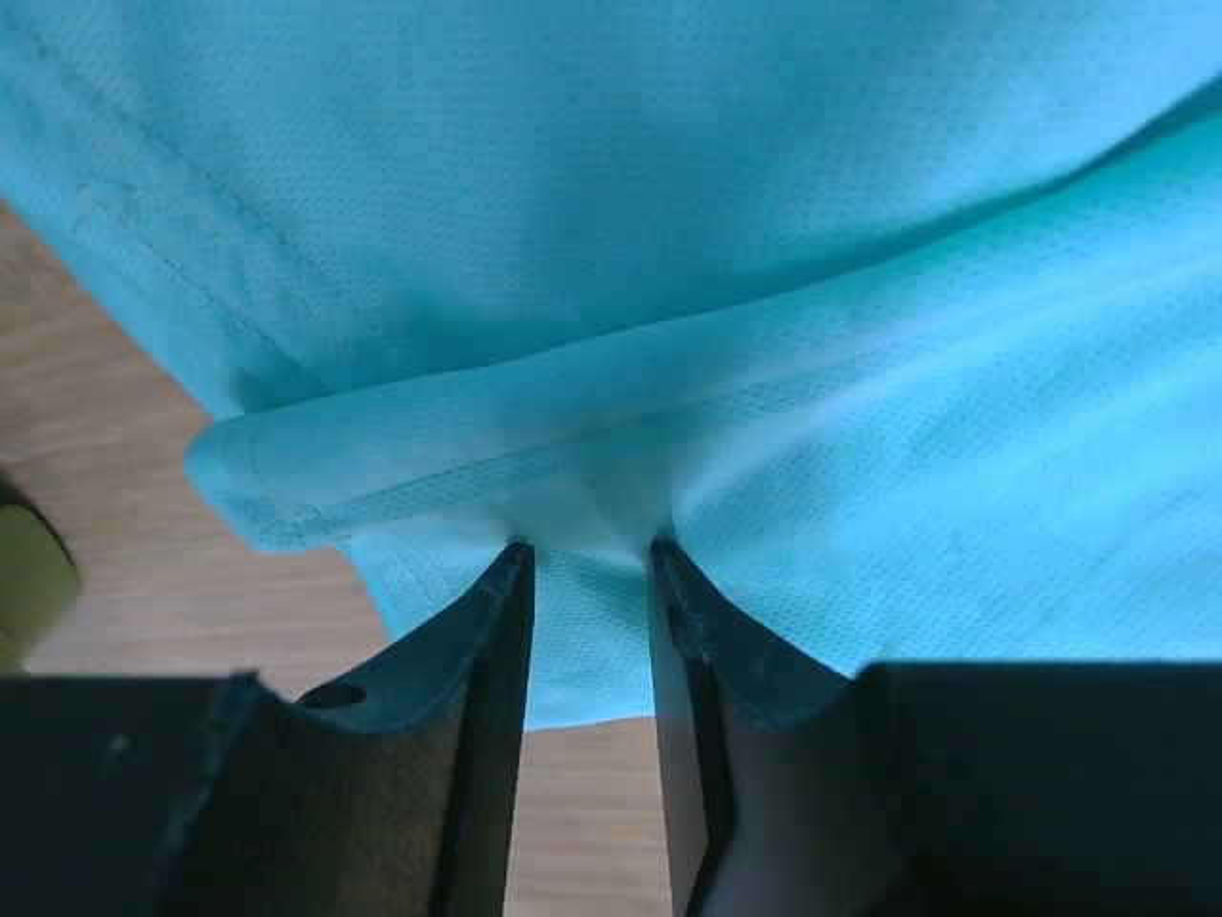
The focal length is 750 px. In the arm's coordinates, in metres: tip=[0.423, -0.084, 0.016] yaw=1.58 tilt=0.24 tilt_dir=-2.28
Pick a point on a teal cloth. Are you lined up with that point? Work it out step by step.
Teal cloth: at (764, 285)
Going straight down, the gripper lands at: (596, 553)
Offset right in the image: about 0.025 m
Offset up in the image: about 0.059 m
Image right, in the arm's axes = (cos(yaw), sin(yaw)) = (cos(1.58), sin(1.58)) = (-0.009, 1.000)
Image up, in the arm's axes = (-sin(yaw), cos(yaw)) = (-1.000, -0.009)
Move = offset right * image right + offset up * image up = 0.025 * (-0.009, 1.000) + 0.059 * (-1.000, -0.009) = (-0.059, 0.024) m
Goal = tip + move = (0.423, -0.084) + (-0.059, 0.024) = (0.364, -0.060) m
Length of the move = sqrt((-0.059)^2 + 0.024^2) = 0.064 m
Lined up (within 0.02 m)? 0.064 >= 0.02, so no
